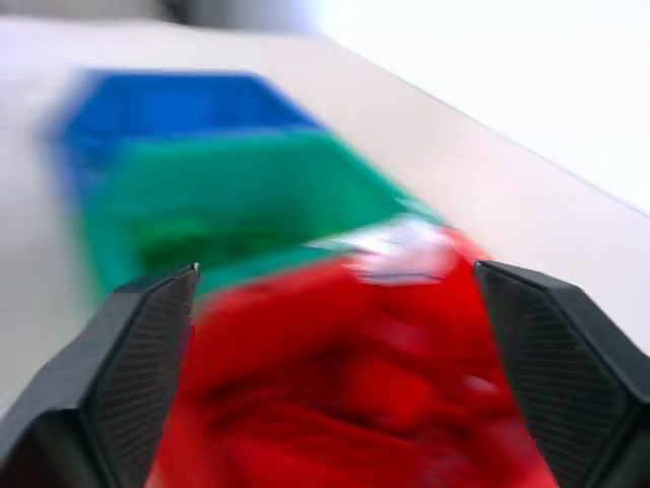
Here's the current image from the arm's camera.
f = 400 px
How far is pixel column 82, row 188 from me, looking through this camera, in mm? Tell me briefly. Pixel column 82, row 188 appears at a camera distance of 248mm.
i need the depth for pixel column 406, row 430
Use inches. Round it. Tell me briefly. The distance from the camera to pixel column 406, row 430 is 7in.
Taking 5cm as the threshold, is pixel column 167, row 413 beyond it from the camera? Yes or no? yes
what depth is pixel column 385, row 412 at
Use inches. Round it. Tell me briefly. The distance from the camera to pixel column 385, row 412 is 7in.
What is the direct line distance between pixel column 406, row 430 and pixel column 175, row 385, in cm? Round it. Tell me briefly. The distance of pixel column 406, row 430 from pixel column 175, row 385 is about 13cm.
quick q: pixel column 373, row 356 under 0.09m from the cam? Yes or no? no
